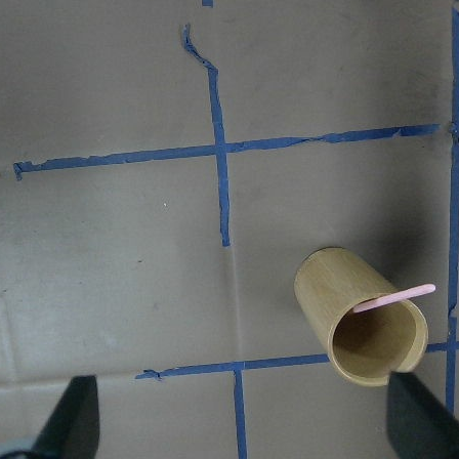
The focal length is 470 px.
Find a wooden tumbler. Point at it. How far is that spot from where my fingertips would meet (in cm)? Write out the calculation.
Where the fingertips would meet: at (240, 387), depth ≈ 16.0 cm
Wooden tumbler: at (377, 341), depth ≈ 43.5 cm
Ahead = object depth − fingertip depth = 43.5 − 16.0 = 27.5 cm
Right of the fingertips ≈ 14.4 cm
Down from the fingertips ≈ 6.1 cm
Distance = √(ahead² + right² + down²) = √(27.5² + 14.4² + 6.1²) = 31.6 cm
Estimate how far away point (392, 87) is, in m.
0.46
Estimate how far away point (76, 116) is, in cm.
46.4
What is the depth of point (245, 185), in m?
0.48
